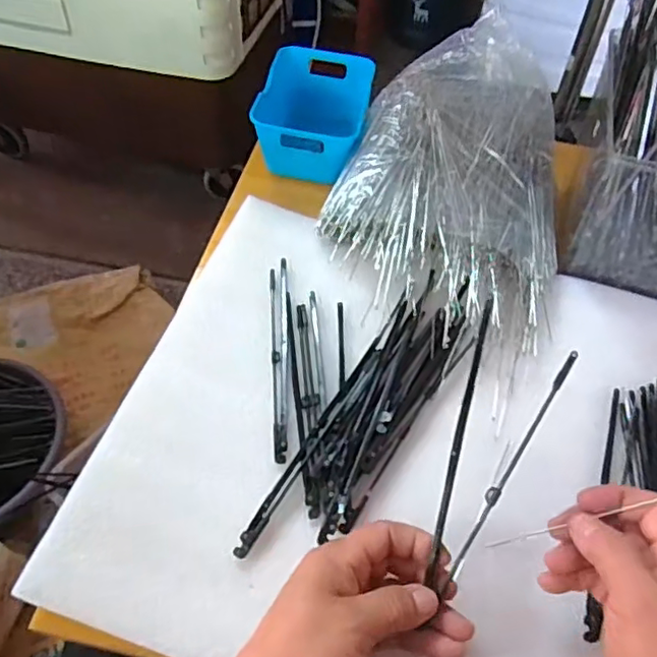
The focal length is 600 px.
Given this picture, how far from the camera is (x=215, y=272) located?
505 mm

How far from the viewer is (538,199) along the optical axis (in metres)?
0.555

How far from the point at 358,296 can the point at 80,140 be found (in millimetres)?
1078

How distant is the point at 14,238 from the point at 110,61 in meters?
0.432

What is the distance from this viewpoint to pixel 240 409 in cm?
43.3

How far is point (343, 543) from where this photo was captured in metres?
0.332

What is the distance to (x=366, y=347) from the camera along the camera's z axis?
47.4cm

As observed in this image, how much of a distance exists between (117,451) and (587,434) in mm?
335

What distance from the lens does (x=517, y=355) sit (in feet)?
1.570

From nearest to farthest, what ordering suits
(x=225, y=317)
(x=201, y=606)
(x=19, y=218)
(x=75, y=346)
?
(x=201, y=606), (x=225, y=317), (x=75, y=346), (x=19, y=218)

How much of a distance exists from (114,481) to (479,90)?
1.652ft

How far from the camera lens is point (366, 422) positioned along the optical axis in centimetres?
42.2

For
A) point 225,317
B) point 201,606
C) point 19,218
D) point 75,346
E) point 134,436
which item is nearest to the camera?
point 201,606

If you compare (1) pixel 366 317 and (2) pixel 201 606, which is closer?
(2) pixel 201 606

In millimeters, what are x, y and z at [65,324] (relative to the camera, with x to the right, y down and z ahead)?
(-474, -6, 1080)

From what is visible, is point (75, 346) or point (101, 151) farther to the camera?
point (101, 151)

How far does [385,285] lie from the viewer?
0.484 m

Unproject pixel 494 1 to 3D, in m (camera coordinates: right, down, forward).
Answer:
(0.392, -0.770, 1.412)

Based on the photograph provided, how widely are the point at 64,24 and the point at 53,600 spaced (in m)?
0.974

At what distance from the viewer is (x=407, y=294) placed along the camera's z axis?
484mm

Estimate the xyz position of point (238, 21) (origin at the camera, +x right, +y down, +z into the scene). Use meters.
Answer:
(-0.150, -0.511, 1.000)

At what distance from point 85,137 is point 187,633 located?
1.227m

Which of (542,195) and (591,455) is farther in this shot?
(542,195)
